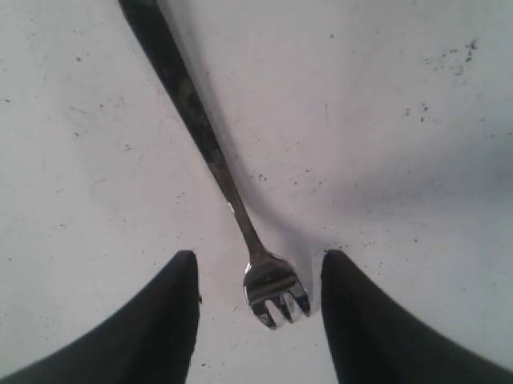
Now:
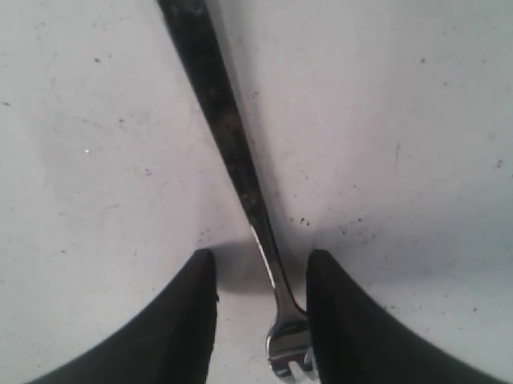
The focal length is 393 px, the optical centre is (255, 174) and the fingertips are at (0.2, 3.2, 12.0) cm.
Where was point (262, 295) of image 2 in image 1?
[235, 247]
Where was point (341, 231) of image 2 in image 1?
[294, 182]
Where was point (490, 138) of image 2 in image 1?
[395, 92]
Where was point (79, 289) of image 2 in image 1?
[78, 259]
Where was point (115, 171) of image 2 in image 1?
[100, 149]
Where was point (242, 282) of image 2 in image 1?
[217, 238]
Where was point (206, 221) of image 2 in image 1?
[180, 186]
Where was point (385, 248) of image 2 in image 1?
[332, 193]
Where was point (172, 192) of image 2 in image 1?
[150, 163]
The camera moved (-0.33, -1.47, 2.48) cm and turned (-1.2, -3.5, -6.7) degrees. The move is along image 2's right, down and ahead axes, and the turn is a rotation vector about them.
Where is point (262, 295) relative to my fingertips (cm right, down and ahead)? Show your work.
In image 1: (235, 247)
Lens distortion: small
Corrected for the turn = (235, 247) rotated by (1.2, 3.5, 6.7) degrees = (251, 237)
Parallax in y = 237 − 295 = -58 px
Pixels from centre = 237 − 174 = 63 px
Depth = (focal length × move down − pixels from centre × move ahead) / parallax = (393 × (-1.47) − 63 × 2.48) / (-58) = (-577.71 − 156.24) / (-58) = -733.95 / (-58) = 12.7 cm
Right of the camera = (x − centre x) × depth / focal length = (262 − 255) × 12.7 / 393 = 0.2 cm
Down from the camera = (y − centre y) × depth / focal length = (295 − 174) × 12.7 / 393 = 3.9 cm
Offset = (right, down, depth) − fingertips = (0.2, 3.9, 12.7) − (0.2, 3.2, 12.0) = (0.0, 0.7, 0.7) cm
Between the fingers? yes
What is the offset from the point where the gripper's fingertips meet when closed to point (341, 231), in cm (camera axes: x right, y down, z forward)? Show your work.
In image 1: (294, 182)
Lens distortion: small
Corrected for the turn = (294, 182) rotated by (1.2, 3.5, 6.7) degrees = (318, 180)
Parallax in y = 180 − 231 = -51 px
Pixels from centre = 180 − 174 = 6 px
Depth = (focal length × move down − pixels from centre × move ahead) / parallax = (393 × (-1.47) − 6 × 2.48) / (-51) = (-577.71 − 14.88) / (-51) = -592.59 / (-51) = 11.6 cm
Right of the camera = (x − centre x) × depth / focal length = (341 − 255) × 11.6 / 393 = 2.5 cm
Down from the camera = (y − centre y) × depth / focal length = (231 − 174) × 11.6 / 393 = 1.7 cm
Offset = (right, down, depth) − fingertips = (2.5, 1.7, 11.6) − (0.2, 3.2, 12.0) = (2.3, -1.5, -0.4) cm
Between the fingers? maybe
